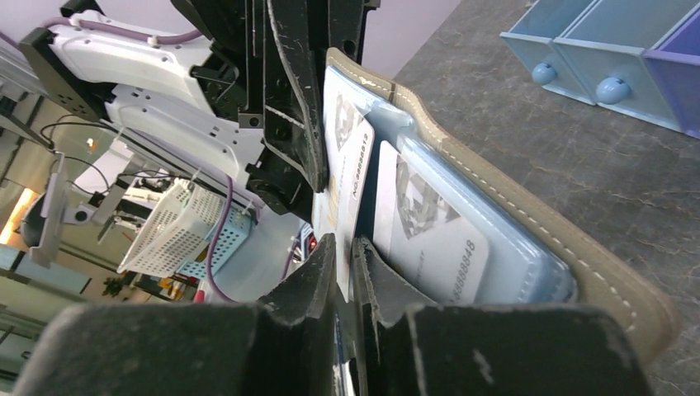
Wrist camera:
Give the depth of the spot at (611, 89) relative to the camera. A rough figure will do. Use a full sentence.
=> From the lens, the spot at (611, 89) is about 24 cm away.
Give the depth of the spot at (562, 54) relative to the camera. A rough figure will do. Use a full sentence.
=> From the lens, the spot at (562, 54) is about 27 cm away.
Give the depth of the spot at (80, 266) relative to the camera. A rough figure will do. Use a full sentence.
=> From the lens, the spot at (80, 266) is about 412 cm away.
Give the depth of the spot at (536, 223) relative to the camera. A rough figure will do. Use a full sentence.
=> From the lens, the spot at (536, 223) is about 7 cm away.
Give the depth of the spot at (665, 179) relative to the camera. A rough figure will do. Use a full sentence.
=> From the lens, the spot at (665, 179) is about 23 cm away.
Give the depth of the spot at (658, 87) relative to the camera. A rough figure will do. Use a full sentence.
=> From the lens, the spot at (658, 87) is about 21 cm away.
